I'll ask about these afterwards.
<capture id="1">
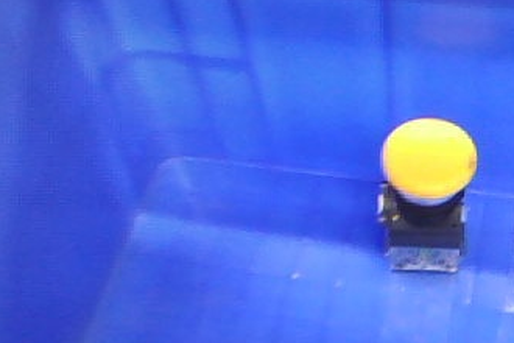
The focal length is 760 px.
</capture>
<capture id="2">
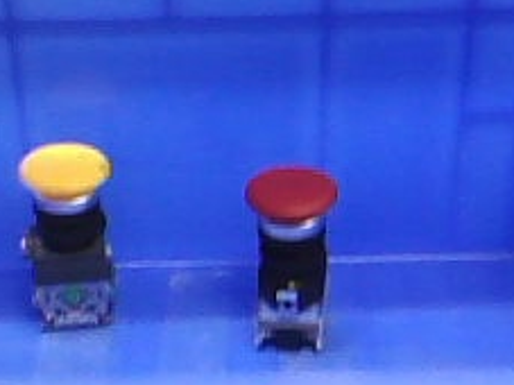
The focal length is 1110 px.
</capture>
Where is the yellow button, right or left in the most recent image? left
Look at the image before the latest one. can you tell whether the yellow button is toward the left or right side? right
